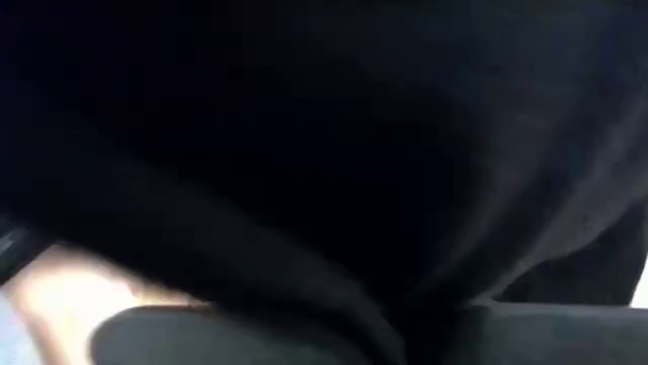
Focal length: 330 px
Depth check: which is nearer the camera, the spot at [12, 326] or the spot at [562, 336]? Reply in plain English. The spot at [562, 336], it seems.
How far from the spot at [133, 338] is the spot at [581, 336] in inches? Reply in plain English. Straight line: 1.9 inches.
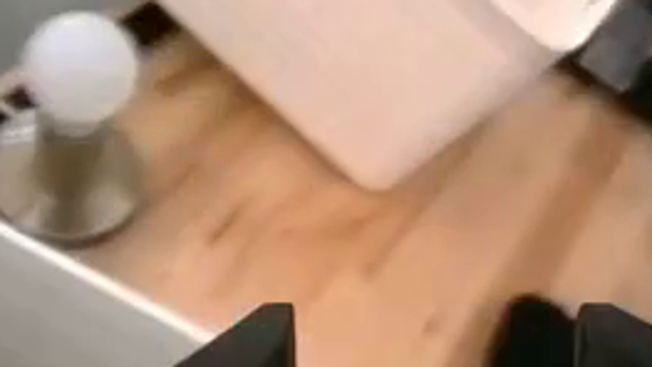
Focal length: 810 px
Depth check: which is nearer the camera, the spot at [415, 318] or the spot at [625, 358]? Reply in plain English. The spot at [625, 358], it seems.
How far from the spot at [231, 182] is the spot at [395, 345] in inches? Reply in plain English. Straight line: 6.4 inches.
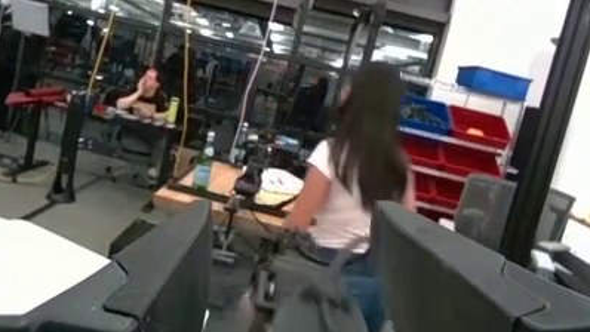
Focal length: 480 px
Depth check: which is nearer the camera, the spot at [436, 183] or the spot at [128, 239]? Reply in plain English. The spot at [128, 239], it seems.
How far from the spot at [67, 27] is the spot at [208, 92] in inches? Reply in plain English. Straight line: 61.3 inches.
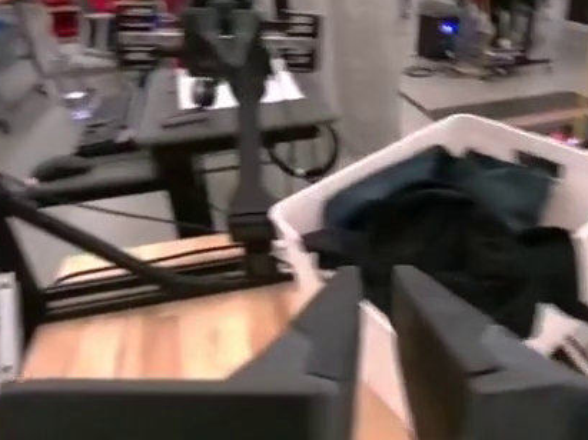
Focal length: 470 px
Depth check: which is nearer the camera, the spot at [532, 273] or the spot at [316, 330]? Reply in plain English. The spot at [316, 330], it seems.
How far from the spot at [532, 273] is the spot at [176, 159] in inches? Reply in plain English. Straight line: 31.5 inches.
